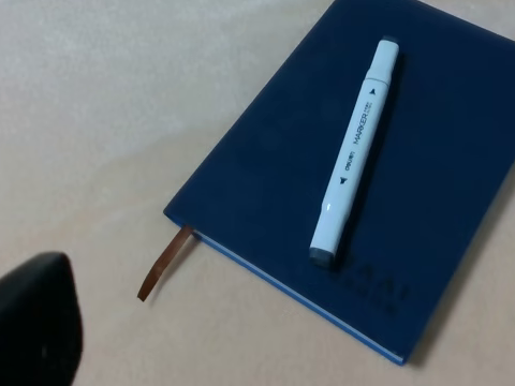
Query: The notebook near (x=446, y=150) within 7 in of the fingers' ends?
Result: no
